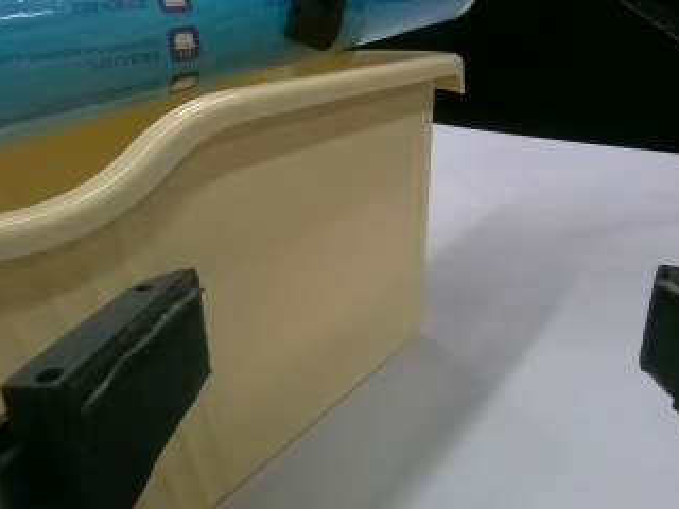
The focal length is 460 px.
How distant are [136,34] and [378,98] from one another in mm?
88

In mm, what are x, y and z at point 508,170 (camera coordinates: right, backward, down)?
(194, -517, -97)

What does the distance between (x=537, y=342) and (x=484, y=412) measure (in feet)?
0.216

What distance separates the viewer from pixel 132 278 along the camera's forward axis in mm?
131

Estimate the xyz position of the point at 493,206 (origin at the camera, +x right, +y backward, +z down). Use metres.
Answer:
(0.147, -0.431, -0.046)

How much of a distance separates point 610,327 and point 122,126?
11.99 inches

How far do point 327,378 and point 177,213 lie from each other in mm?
117

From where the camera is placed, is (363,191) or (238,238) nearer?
(238,238)

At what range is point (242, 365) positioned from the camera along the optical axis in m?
0.175

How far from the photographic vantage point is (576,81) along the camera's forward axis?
0.889 m

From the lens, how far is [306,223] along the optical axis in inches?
6.91

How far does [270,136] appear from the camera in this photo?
5.92 inches

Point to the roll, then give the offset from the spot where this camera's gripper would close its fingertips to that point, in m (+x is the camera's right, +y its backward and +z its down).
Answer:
(119, 54), offset (-0.091, -0.046, -0.074)

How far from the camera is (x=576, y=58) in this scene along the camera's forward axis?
87.4 centimetres

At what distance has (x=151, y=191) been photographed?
5.00 inches

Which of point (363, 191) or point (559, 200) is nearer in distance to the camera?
point (363, 191)

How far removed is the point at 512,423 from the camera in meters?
0.215

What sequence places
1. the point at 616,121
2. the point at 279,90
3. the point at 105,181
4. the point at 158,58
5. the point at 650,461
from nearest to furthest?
the point at 105,181 → the point at 279,90 → the point at 158,58 → the point at 650,461 → the point at 616,121
